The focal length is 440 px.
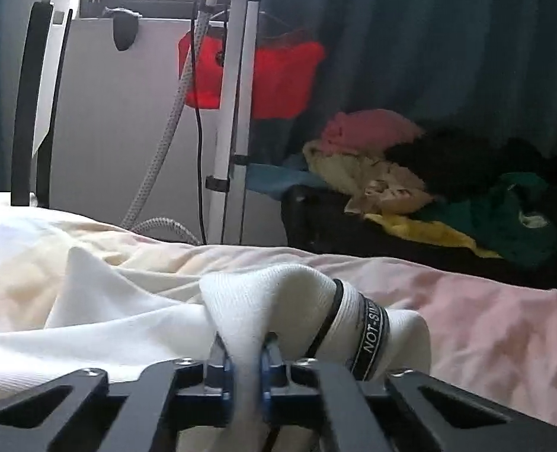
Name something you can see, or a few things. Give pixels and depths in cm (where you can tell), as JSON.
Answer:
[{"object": "black lettered trim band", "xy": [370, 333]}, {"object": "cream-white garment", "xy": [18, 339]}, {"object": "garment steamer stand", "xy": [228, 73], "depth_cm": 86.9}]

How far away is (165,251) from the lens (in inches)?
16.09

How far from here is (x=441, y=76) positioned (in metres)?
1.34

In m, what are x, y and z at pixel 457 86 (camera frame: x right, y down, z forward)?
(0.603, -0.465, 1.349)

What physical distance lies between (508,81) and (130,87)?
1303 millimetres

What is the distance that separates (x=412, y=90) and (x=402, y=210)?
1.817 ft

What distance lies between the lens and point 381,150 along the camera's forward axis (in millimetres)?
1195

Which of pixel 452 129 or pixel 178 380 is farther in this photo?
pixel 452 129

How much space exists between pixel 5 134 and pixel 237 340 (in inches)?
66.76

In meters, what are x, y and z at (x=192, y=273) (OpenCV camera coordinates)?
(-0.076, 0.042, 0.388)

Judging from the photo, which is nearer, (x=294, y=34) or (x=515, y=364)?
(x=515, y=364)

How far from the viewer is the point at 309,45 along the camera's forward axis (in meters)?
0.98

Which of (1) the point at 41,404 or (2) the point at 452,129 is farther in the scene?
(2) the point at 452,129

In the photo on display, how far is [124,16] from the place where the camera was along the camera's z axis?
1.29 metres

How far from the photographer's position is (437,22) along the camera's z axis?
1272 mm

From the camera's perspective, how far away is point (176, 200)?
1515 mm

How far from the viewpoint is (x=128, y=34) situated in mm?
1319

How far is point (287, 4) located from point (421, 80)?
496 mm
